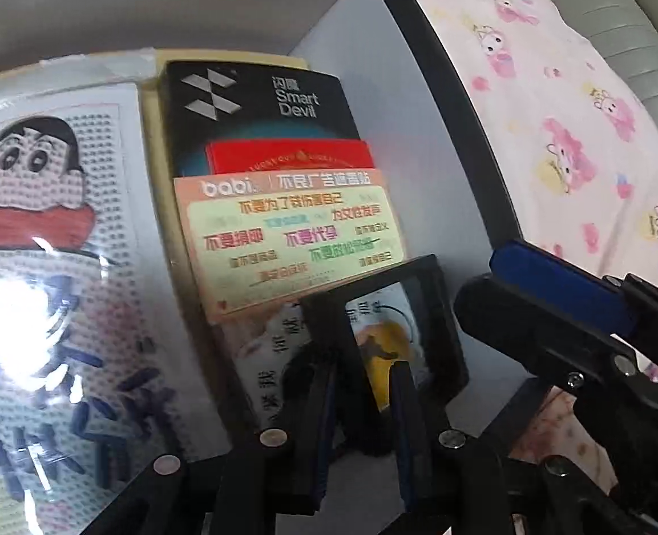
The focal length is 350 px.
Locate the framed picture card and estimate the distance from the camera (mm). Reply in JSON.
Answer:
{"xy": [403, 326], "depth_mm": 162}

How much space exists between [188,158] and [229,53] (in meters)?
0.09

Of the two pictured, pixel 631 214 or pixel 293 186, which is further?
pixel 631 214

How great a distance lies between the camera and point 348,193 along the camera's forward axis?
0.537ft

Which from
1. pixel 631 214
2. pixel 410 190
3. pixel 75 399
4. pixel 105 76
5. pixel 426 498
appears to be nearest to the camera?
pixel 426 498

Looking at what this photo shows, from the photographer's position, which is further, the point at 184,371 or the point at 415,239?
the point at 415,239

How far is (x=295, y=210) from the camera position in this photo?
0.473ft

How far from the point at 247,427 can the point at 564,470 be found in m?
0.10

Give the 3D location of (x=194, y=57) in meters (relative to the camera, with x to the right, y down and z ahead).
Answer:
(-0.072, -0.109, 0.150)

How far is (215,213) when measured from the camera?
124 mm

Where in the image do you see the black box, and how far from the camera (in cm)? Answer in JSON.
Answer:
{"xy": [437, 80], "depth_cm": 13.8}

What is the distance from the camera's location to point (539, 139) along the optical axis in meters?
0.29

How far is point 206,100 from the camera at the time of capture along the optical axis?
13.1 centimetres

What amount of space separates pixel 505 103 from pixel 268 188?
28.6 cm

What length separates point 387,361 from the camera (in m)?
0.15

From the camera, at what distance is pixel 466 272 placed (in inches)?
6.03

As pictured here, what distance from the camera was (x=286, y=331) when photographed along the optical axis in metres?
0.13

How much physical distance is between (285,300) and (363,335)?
0.04 m

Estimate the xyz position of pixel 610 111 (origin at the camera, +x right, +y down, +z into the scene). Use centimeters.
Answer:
(35.4, -20.9, 31.0)
